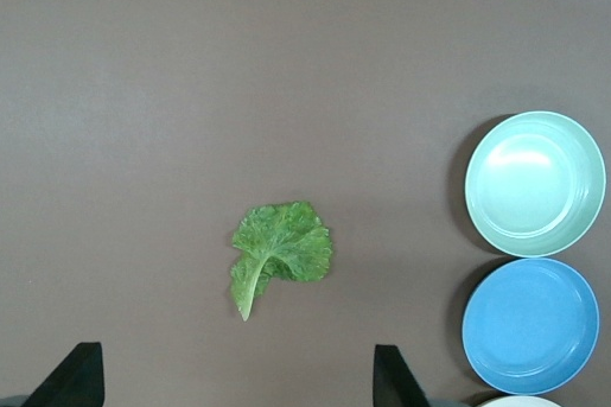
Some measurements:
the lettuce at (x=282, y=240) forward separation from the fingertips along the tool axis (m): 0.44
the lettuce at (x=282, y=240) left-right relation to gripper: right
